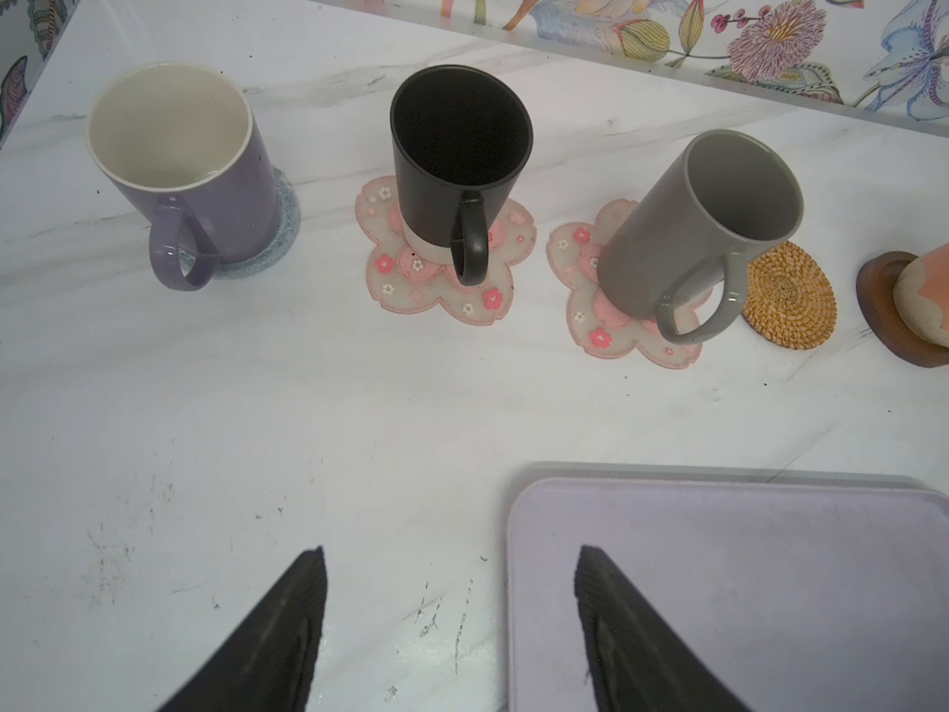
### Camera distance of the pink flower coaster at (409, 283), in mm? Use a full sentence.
The pink flower coaster at (409, 283) appears at a camera distance of 317 millimeters.

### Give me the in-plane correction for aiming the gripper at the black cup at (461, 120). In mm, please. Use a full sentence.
To center the black cup on the tool axis, the gripper moves 5 millimeters right and 94 millimeters up.

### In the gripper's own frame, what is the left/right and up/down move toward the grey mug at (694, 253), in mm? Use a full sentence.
The lateral and vertical move bringing the gripper in line with the grey mug at (694, 253) is 153 millimeters right and 23 millimeters up.

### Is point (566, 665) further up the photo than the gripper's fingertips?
No.

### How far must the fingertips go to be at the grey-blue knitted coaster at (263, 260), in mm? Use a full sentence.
Measured from the fingertips, the grey-blue knitted coaster at (263, 260) is 278 millimeters away.

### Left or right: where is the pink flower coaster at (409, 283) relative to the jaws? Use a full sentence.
Measured against the claw, the pink flower coaster at (409, 283) lies left.

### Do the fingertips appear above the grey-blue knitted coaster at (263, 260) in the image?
No.

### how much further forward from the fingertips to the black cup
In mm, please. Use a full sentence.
Along the tool axis, the black cup sits beyond the tool tip by 253 millimeters.

